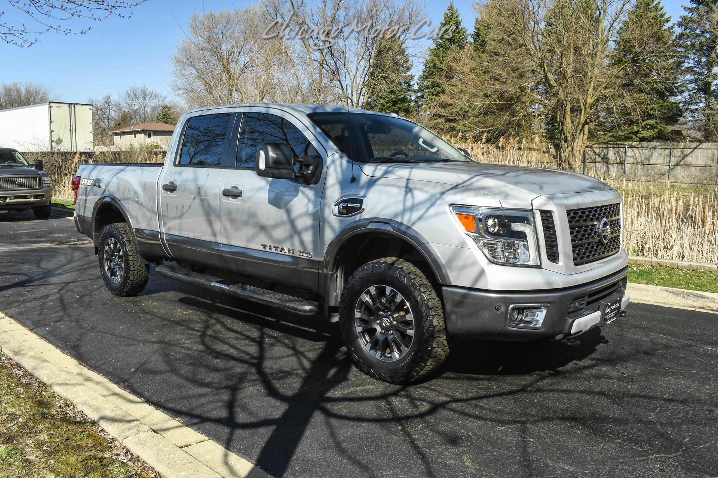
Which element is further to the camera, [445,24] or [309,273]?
[445,24]

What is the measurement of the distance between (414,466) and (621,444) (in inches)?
48.9

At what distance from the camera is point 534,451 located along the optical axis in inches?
133

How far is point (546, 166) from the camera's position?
1372 centimetres

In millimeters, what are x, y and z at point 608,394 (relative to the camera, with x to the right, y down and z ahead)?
(1746, 1092, 4195)

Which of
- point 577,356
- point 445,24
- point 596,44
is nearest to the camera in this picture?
point 577,356

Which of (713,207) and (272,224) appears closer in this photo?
(272,224)

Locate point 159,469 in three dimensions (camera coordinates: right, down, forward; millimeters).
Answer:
(-1017, 1182, 3064)

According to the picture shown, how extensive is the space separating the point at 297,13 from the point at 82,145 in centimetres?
1212

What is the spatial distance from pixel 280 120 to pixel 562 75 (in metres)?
20.5

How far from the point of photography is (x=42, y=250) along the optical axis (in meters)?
10.3

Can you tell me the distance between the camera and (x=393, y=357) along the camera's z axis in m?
4.36

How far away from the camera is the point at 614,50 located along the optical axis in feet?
74.8

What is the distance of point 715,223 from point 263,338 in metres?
6.49

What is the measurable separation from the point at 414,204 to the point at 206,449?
205cm

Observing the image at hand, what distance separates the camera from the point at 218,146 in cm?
576

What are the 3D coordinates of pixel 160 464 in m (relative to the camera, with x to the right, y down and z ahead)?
(-1.03, 1.17, 3.11)

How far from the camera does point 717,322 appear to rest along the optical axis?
609 centimetres

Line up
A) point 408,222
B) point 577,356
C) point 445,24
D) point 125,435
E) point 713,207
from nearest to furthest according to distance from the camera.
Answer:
point 125,435 → point 408,222 → point 577,356 → point 713,207 → point 445,24

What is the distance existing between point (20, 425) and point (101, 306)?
3171 millimetres

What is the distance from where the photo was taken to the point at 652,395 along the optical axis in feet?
13.8

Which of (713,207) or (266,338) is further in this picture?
(713,207)

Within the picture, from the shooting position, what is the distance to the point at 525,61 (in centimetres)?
2278
